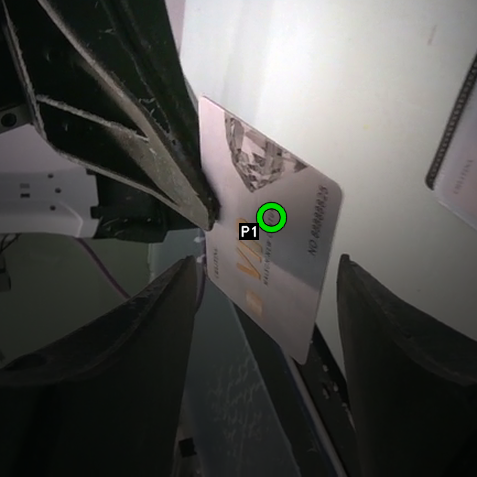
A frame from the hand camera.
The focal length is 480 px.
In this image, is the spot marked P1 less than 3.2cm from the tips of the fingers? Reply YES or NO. YES
